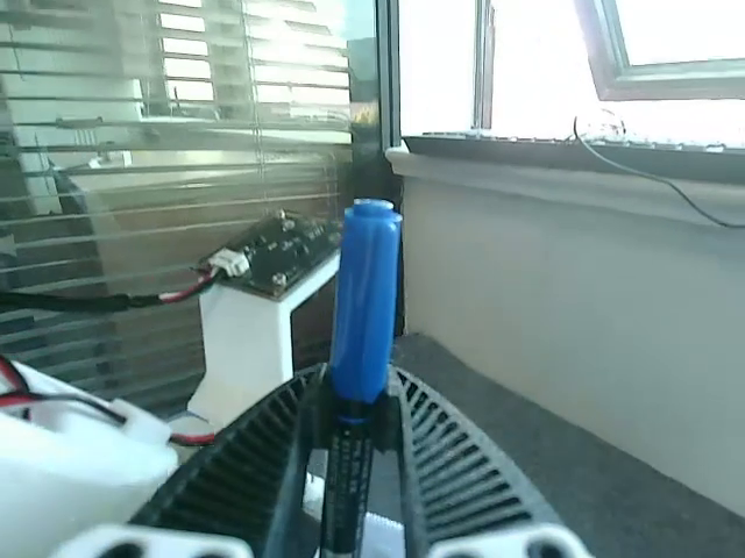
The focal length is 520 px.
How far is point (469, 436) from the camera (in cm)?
10.1
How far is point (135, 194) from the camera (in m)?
0.558
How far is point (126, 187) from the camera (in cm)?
55.2
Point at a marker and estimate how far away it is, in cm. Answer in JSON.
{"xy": [370, 235], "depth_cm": 10.2}
